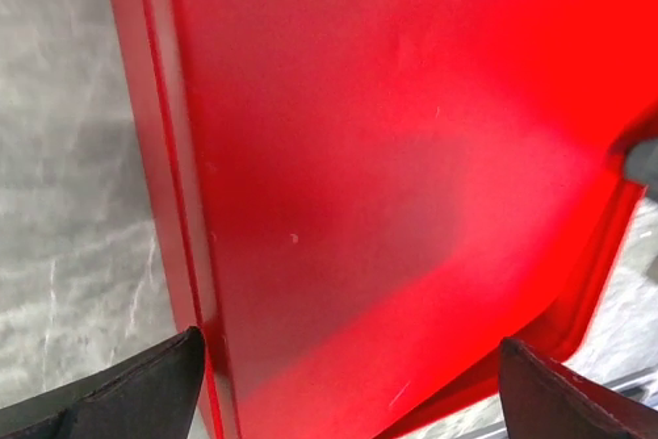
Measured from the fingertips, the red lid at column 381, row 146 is 5.7 centimetres away.
